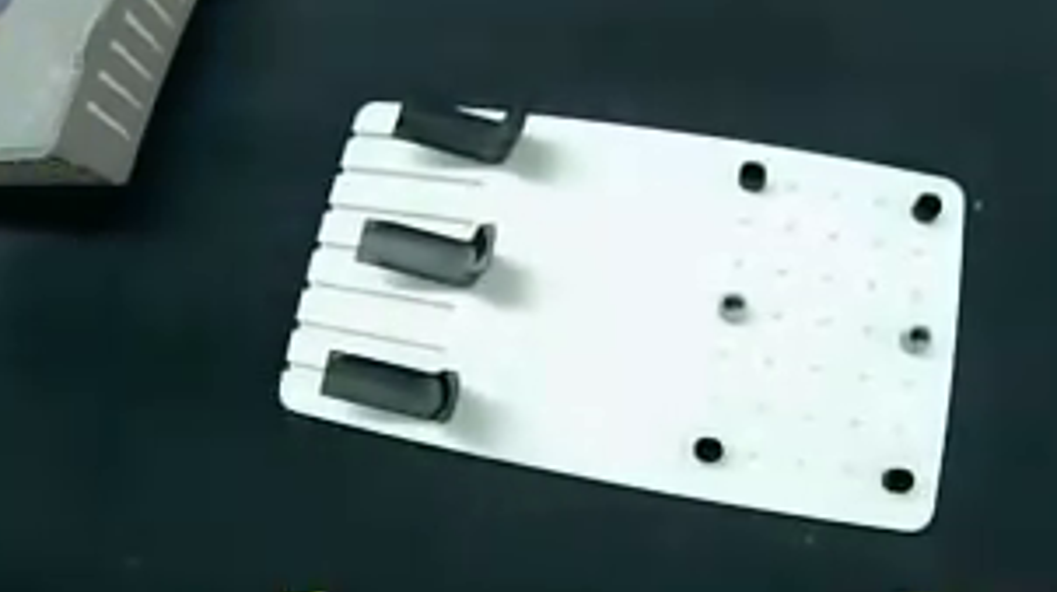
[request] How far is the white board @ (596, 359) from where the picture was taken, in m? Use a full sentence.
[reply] In this image, the depth of the white board @ (596, 359) is roughly 0.314 meters.
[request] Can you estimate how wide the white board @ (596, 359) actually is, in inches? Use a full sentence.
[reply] The width of the white board @ (596, 359) is 6.2 inches.
